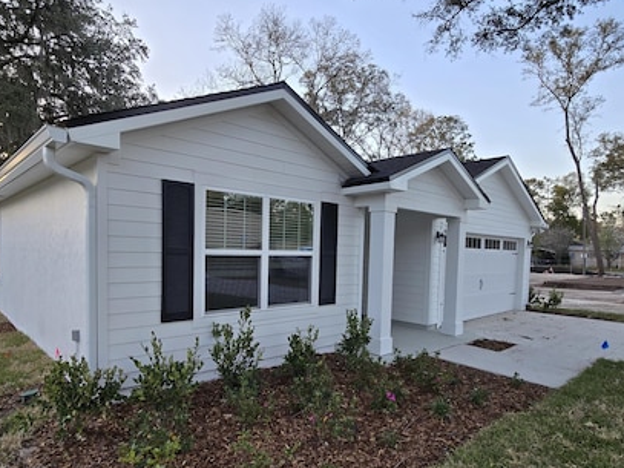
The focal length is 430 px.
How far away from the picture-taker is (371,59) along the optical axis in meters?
21.8

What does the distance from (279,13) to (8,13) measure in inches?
414

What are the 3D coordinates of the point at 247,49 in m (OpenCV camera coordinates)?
(-3.01, -8.24, 20.61)

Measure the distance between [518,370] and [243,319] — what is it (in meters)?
3.88

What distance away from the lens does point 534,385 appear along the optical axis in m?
5.14

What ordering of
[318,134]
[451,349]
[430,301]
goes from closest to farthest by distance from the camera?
1. [318,134]
2. [451,349]
3. [430,301]

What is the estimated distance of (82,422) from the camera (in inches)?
129

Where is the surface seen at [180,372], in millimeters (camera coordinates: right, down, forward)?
(-1196, 1258, 3693)

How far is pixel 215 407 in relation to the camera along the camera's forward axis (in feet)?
13.0

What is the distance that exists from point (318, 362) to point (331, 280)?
56.2 inches

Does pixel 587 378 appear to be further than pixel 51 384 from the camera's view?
Yes

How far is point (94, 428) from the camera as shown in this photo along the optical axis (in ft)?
11.1

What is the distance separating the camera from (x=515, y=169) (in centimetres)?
1054

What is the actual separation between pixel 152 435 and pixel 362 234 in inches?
168

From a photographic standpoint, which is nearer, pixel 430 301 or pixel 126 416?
pixel 126 416

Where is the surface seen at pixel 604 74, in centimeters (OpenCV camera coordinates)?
(1581, -841, 2500)

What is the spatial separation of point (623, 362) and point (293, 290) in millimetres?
5014

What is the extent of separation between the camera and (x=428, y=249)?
8562 mm

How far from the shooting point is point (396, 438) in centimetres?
341

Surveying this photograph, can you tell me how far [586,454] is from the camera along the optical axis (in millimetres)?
3311

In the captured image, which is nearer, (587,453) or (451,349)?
(587,453)

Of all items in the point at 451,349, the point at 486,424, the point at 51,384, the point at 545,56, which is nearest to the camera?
the point at 51,384

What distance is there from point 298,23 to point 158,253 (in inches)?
750
